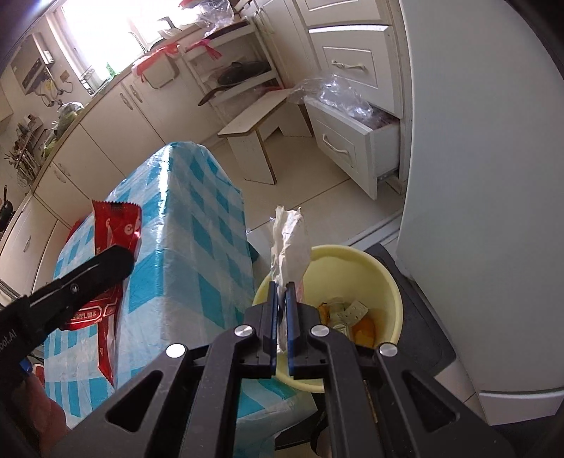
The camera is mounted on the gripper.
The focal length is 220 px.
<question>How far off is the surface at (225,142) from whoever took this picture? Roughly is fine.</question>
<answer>Looks like 122 cm.</answer>
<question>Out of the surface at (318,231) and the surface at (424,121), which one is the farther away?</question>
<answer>My answer is the surface at (318,231).</answer>
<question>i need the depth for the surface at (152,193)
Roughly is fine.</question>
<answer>27 cm.</answer>
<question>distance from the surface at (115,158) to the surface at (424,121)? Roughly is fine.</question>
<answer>roughly 152 cm</answer>
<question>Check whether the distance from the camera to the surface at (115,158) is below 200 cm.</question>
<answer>yes</answer>
